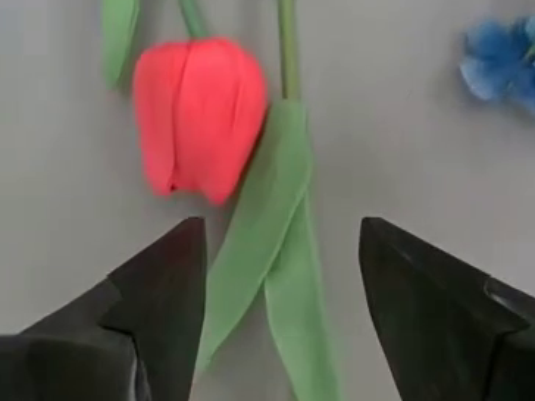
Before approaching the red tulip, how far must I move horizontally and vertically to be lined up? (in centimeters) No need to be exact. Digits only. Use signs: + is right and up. -2, 2
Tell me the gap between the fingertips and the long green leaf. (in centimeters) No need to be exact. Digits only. 3
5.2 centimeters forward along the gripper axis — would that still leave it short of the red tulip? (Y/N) N
